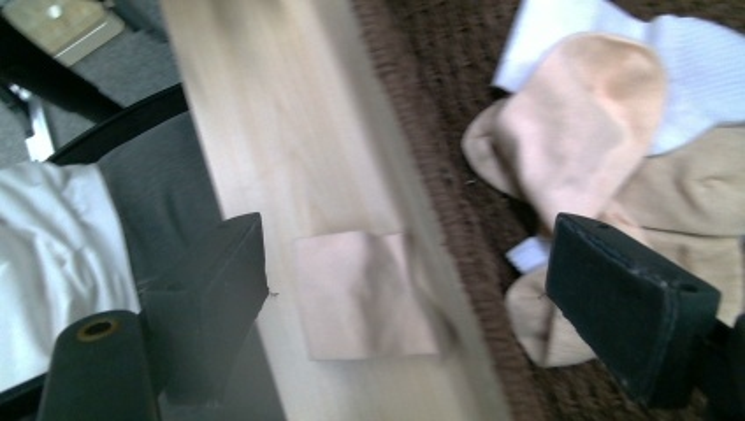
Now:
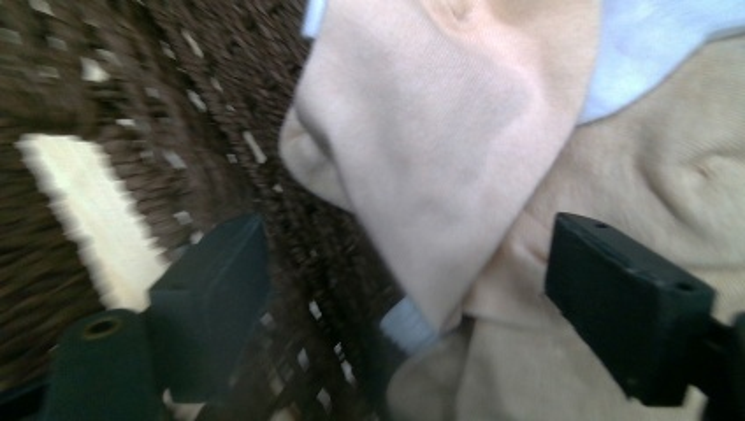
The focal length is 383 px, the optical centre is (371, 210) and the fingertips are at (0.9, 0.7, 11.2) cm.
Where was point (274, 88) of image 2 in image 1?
[461, 109]
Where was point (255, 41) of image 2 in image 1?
[453, 81]
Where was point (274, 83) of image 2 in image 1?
[462, 106]
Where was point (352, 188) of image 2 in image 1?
[524, 167]
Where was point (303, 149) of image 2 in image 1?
[479, 146]
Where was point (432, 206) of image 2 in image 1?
[574, 181]
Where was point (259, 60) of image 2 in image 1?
[454, 92]
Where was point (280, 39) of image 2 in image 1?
[470, 83]
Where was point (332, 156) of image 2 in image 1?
[509, 152]
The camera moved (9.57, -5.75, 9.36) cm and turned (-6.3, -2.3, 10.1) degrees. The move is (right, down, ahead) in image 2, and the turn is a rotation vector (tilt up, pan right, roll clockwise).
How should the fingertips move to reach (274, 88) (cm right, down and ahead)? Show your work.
In image 1: (461, 109)
Lens distortion: small
Corrected for the turn = (461, 109) rotated by (6.3, 2.3, -10.1) degrees = (457, 45)
Disparity in x = 457 - 274 = 183 px
Pixels from centre = 457 - 371 = 86 px
Depth = (focal length * move right - pixels from centre * move ahead) / disparity = (383 * 9.57 - 86 * 9.36) / 183 = (3665.31 - 804.96) / 183 = 2860.35 / 183 = 15.6 cm
Right of the camera = (x - centre x) * depth / focal length = (274 - 371) * 15.6 / 383 = -4.0 cm
Down from the camera = (y - centre y) * depth / focal length = (88 - 210) * 15.6 / 383 = -5.0 cm
Offset = (right, down, depth) - fingertips = (-4.0, -5.0, 15.6) - (0.9, 0.7, 11.2) = (-4.9, -5.7, 4.4) cm
Between the fingers? no
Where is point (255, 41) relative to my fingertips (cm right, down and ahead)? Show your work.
In image 1: (453, 81)
Lens distortion: small
Corrected for the turn = (453, 81) rotated by (6.3, 2.3, -10.1) degrees = (444, 16)
Disparity in x = 444 - 255 = 189 px
Pixels from centre = 444 - 371 = 73 px
Depth = (focal length * move right - pixels from centre * move ahead) / disparity = (383 * 9.57 - 73 * 9.36) / 189 = (3665.31 - 683.28) / 189 = 2982.03 / 189 = 15.8 cm
Right of the camera = (x - centre x) * depth / focal length = (255 - 371) * 15.8 / 383 = -4.8 cm
Down from the camera = (y - centre y) * depth / focal length = (41 - 210) * 15.8 / 383 = -7.0 cm
Offset = (right, down, depth) - fingertips = (-4.8, -7.0, 15.8) - (0.9, 0.7, 11.2) = (-5.7, -7.7, 4.6) cm
Between the fingers? no
